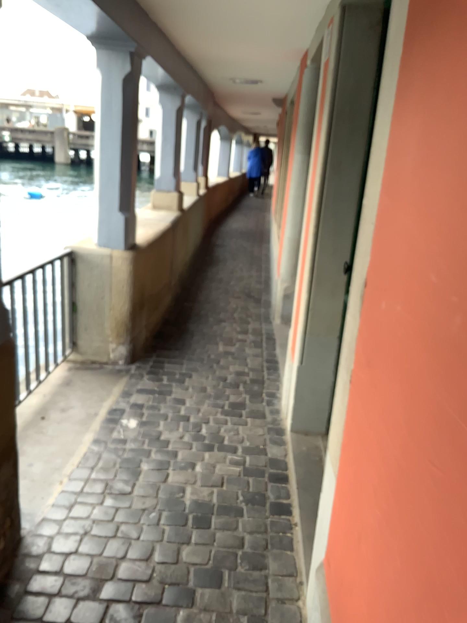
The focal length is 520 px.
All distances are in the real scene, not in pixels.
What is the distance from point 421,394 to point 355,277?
2.15 ft

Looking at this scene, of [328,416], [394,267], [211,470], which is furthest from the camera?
[328,416]

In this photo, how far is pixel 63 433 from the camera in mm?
2551

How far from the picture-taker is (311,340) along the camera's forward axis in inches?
96.7

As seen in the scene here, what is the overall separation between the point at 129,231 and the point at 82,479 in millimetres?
1568

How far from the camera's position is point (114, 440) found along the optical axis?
251 centimetres

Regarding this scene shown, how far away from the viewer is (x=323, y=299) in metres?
2.37

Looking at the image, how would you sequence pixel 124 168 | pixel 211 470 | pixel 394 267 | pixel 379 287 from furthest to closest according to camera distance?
pixel 124 168
pixel 211 470
pixel 379 287
pixel 394 267

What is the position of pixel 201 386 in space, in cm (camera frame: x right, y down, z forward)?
(-18, 49, 313)

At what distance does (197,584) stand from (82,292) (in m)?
2.00

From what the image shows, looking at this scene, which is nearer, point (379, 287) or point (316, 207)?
point (379, 287)

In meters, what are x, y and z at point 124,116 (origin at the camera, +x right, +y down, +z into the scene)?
(-0.61, -1.06, 2.96)

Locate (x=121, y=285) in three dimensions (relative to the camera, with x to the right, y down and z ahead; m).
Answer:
(-0.68, -0.12, 3.22)

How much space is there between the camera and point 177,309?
4602mm

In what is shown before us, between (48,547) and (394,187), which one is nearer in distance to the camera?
(394,187)

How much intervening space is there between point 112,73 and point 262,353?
2.00 meters

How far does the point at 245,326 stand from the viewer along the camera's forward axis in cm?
419

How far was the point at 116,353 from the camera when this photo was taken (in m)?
3.36

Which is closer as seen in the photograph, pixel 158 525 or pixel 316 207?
pixel 158 525

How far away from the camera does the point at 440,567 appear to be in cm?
62

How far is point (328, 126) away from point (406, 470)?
1.82m

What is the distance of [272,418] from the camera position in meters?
2.81

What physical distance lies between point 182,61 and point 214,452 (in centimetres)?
337
